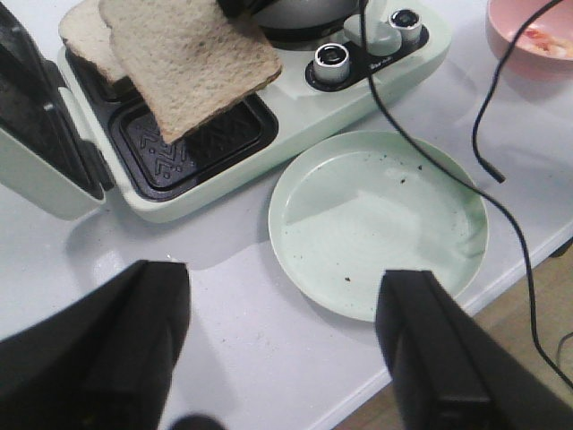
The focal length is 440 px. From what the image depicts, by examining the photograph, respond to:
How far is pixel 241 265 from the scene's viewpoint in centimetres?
38.8

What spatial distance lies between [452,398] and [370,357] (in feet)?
0.94

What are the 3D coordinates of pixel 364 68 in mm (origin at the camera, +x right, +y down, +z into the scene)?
(73, -120, 417)

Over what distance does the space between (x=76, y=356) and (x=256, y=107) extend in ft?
1.14

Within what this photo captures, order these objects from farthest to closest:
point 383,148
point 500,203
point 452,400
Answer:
point 383,148
point 500,203
point 452,400

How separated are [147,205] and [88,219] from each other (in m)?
0.11

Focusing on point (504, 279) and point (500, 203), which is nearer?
point (504, 279)

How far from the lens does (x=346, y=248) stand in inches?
15.06

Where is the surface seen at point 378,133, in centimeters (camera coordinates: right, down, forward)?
(8.8, -5.9, 42.6)

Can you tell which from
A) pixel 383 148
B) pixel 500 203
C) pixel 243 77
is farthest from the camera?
pixel 383 148

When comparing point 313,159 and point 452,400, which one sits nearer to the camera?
point 452,400

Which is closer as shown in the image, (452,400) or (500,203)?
(452,400)

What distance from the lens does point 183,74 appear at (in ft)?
1.13

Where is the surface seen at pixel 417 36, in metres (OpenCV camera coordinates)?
(0.126, -0.153, 0.426)

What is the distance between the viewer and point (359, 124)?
0.46 m

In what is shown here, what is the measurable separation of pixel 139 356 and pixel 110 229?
1.206ft

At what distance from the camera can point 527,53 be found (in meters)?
0.42

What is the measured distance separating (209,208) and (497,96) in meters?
0.32

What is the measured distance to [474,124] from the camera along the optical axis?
17.42 inches

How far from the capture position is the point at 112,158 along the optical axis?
0.39 m

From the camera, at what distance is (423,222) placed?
389 millimetres

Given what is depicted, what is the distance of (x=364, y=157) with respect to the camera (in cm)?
43.2

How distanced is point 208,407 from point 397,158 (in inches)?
10.79
